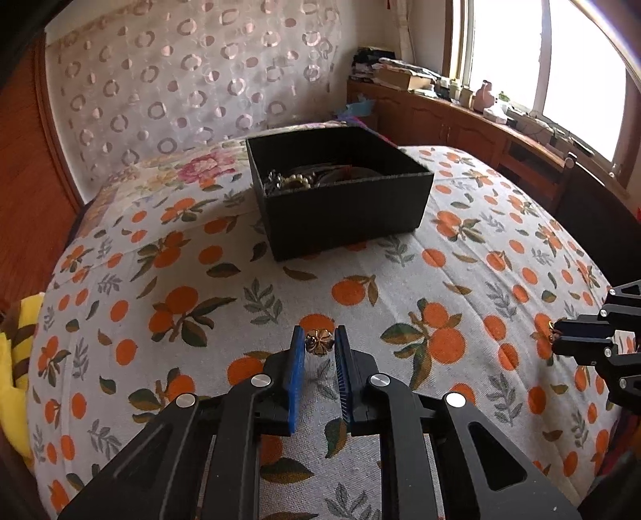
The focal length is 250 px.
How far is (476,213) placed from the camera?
22.8 cm

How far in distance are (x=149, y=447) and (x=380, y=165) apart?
0.857 feet

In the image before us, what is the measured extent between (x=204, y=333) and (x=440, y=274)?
0.17 m

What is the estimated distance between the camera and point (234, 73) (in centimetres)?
131.4

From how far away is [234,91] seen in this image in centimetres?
142.7

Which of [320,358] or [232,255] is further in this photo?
[232,255]

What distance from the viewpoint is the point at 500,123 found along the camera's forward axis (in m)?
0.91

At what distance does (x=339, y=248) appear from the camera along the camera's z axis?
0.19 metres

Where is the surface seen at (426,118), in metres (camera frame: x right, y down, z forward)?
(0.676, -0.981, 1.238)

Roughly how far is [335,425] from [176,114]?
2.08 metres

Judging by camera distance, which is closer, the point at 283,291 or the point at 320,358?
the point at 320,358

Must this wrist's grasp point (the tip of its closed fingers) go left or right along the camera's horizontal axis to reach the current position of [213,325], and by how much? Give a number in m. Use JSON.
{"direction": "left", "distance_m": 0.068}

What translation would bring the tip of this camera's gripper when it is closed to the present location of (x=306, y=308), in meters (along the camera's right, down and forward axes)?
(-0.008, -0.012, 0.023)

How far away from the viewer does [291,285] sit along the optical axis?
0.544 feet

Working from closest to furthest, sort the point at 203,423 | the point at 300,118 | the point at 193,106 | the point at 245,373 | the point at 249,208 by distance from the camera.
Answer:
1. the point at 203,423
2. the point at 245,373
3. the point at 249,208
4. the point at 193,106
5. the point at 300,118

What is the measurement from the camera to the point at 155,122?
50.72 inches

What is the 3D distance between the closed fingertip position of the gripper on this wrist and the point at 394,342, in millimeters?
45

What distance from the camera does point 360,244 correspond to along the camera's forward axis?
0.629 ft

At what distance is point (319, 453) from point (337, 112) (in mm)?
2133

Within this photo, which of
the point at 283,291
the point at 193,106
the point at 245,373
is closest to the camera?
the point at 245,373

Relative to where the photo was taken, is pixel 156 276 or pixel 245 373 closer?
pixel 245 373

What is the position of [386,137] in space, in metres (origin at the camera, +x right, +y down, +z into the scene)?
(0.511, -1.041, 1.638)

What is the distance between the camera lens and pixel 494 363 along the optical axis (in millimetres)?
122

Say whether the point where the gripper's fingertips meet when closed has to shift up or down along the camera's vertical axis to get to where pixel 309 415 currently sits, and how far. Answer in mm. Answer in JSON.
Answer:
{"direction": "down", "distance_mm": 38}

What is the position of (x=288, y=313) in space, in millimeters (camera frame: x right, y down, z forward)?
(-20, 25, 151)

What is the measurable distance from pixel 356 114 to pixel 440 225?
68.98 inches

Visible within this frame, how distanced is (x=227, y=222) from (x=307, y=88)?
2036mm
